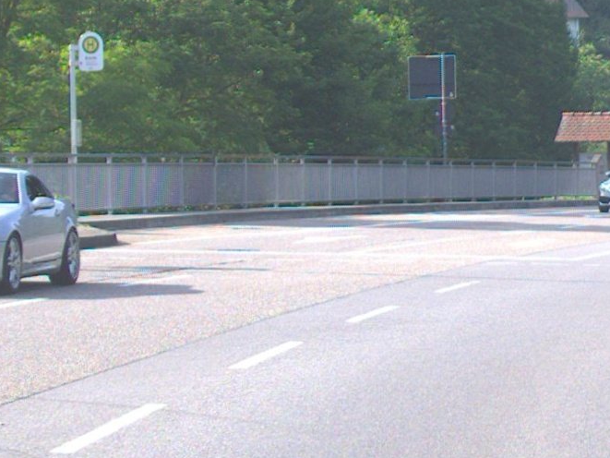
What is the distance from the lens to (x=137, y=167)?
206 ft

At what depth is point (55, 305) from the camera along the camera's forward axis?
3013 cm

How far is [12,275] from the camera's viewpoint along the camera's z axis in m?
32.0

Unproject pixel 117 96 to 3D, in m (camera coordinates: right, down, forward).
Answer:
(-3.87, -2.72, 65.76)

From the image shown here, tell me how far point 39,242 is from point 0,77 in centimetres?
4067

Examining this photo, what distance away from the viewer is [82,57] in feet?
226

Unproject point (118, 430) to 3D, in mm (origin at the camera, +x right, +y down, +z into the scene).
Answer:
(-1007, 1088, 17248)

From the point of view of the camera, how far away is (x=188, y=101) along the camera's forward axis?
262 feet

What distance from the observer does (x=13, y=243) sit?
32004 mm

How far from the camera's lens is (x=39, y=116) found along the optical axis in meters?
68.7

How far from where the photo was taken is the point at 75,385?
2012 cm

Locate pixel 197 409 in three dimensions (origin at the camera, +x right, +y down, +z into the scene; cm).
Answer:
(-62, 105, 1862)

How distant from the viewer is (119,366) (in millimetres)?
22014
